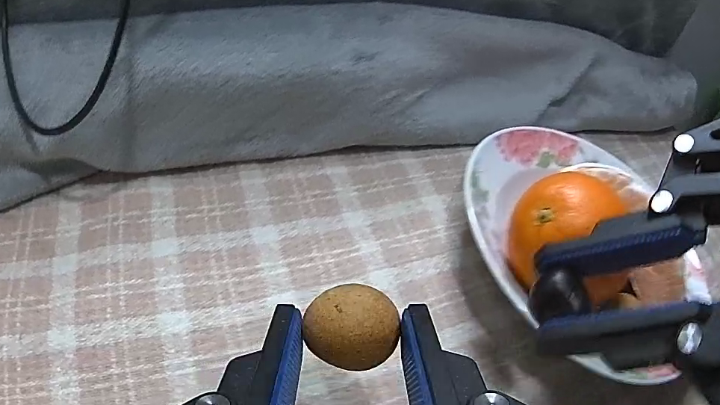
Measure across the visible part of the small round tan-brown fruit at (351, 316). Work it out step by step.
Physical span: about 2.4 cm
Opposite edges: (351, 284), (351, 371)
Span in pixels = 371 - 284 = 87 px
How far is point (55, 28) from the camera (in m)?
0.178
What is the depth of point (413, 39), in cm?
26.1
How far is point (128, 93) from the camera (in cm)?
19.0
